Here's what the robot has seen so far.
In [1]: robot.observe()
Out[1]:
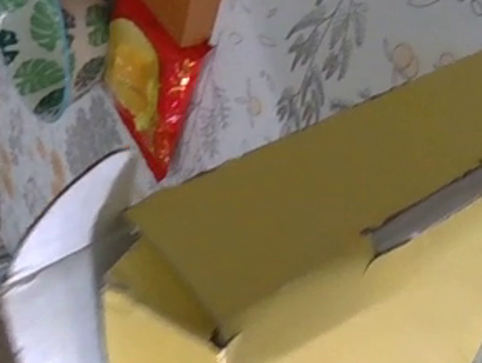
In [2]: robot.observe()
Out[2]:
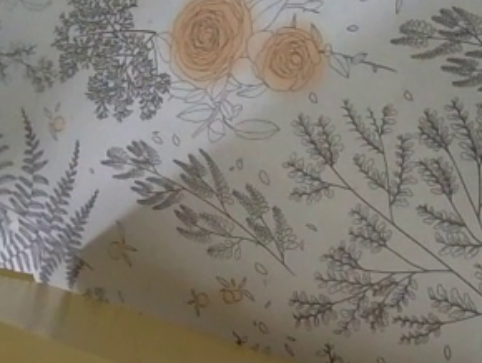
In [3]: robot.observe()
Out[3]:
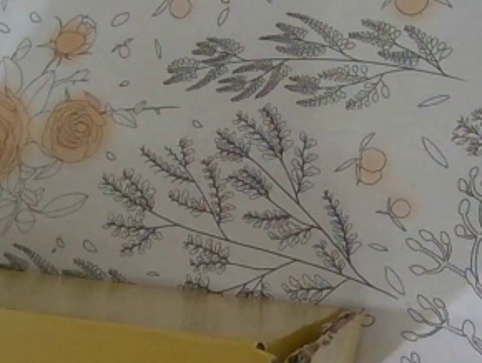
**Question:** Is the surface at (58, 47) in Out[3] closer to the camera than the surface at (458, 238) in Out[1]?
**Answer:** no

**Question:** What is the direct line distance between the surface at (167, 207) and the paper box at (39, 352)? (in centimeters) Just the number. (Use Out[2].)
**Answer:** 15.8

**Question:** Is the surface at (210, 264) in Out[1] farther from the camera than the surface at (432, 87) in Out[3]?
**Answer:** no

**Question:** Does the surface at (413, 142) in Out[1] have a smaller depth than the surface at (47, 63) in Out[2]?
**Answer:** yes

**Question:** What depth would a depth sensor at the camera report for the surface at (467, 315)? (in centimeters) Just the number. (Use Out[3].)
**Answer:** 21.9

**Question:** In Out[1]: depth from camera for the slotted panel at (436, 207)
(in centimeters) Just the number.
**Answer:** 14.4

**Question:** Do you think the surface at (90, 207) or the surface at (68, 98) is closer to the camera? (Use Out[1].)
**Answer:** surface at (90, 207)

